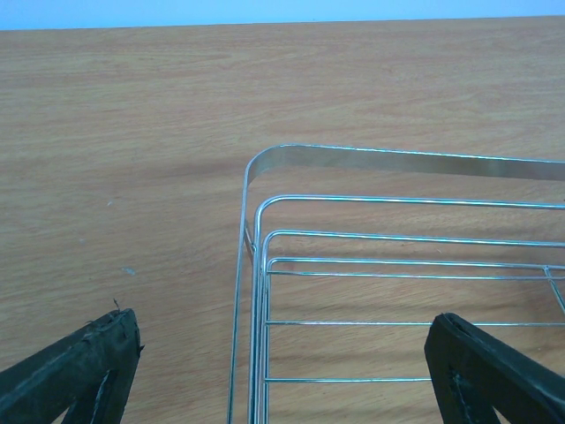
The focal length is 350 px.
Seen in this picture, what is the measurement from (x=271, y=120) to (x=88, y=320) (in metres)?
0.225

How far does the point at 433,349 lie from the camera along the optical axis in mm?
91

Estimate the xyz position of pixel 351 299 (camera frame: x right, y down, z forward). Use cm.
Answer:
(5.0, 6.2, 23.8)

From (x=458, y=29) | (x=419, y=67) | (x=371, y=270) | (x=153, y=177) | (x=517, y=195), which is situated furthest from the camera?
(x=458, y=29)

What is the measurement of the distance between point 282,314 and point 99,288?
12.1cm

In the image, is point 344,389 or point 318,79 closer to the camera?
point 344,389

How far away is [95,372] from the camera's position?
0.247ft

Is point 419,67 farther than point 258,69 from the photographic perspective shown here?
Yes

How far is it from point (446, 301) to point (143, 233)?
0.223 metres

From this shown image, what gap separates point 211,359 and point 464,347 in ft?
0.547

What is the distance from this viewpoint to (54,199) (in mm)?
258

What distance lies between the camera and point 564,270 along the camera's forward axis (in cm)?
27.0

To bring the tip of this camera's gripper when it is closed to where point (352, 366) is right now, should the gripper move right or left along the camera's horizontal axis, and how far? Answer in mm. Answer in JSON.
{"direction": "right", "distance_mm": 45}

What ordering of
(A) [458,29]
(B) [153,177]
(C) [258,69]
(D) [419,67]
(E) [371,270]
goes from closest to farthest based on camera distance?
(E) [371,270] < (B) [153,177] < (C) [258,69] < (D) [419,67] < (A) [458,29]

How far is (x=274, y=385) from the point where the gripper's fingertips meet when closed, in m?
0.128

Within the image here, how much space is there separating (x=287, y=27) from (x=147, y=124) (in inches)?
9.15

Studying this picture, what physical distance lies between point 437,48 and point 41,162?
18.25 inches

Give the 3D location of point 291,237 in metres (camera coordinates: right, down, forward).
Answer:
(0.009, 0.021, 0.262)

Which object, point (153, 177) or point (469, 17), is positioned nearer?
point (153, 177)

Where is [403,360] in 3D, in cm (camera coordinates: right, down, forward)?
(7.9, 9.6, 21.9)

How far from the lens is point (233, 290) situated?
23.4 cm

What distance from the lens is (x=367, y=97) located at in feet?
1.211

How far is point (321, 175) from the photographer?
30.0cm

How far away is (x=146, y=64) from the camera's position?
0.360 meters

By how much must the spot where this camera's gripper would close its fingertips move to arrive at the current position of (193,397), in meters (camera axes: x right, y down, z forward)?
(-0.049, 0.073, 0.100)

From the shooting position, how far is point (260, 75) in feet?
1.216

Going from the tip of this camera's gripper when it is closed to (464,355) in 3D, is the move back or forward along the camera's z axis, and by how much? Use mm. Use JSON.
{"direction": "back", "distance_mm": 20}
